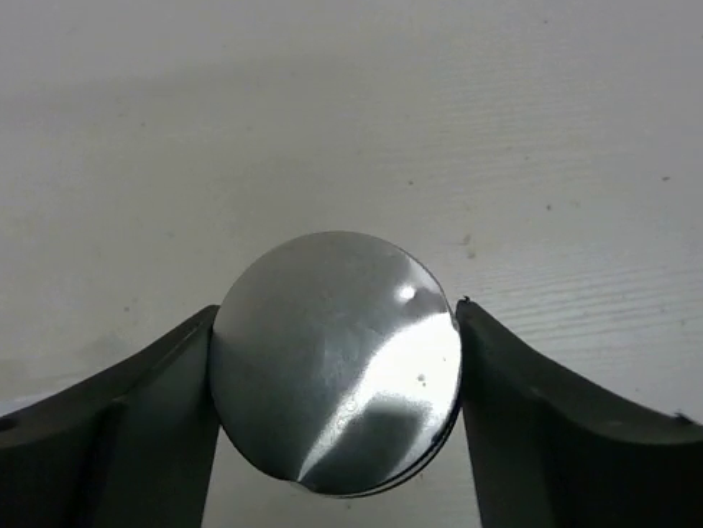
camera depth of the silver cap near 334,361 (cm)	12.0
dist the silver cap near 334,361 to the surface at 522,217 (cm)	19.1
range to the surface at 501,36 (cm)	31.0
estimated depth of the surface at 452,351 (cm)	12.0
